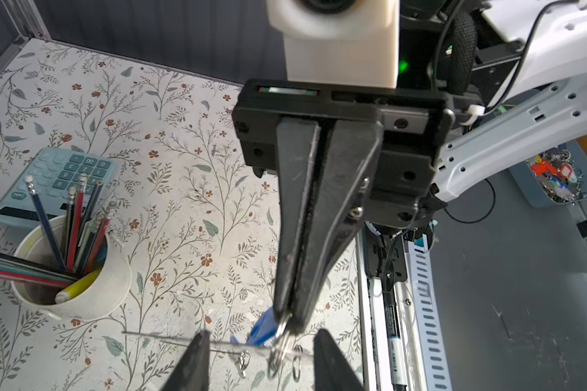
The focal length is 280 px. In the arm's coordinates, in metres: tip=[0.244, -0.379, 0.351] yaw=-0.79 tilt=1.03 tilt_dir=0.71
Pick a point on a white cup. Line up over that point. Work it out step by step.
White cup: at (104, 295)
Where the gripper would land: (225, 369)
Error right in the picture ≈ -0.147 m
Error up in the picture ≈ 0.069 m
Picture right, in the arm's axes = (cos(yaw), sin(yaw)) = (cos(-0.79), sin(-0.79)) = (0.704, -0.710)
Picture up, in the arm's axes = (-sin(yaw), cos(yaw)) = (0.710, 0.704)
Move = error right × picture right + error up × picture up = -0.147 × (0.704, -0.710) + 0.069 × (0.710, 0.704) = (-0.054, 0.153) m
Target = tip + move = (0.244, -0.379) + (-0.054, 0.153) = (0.190, -0.226) m
Length of the move = √((-0.054)² + 0.153²) = 0.162 m
Lined up before moving (within 0.02 m)? 0.162 ≥ 0.02, so no
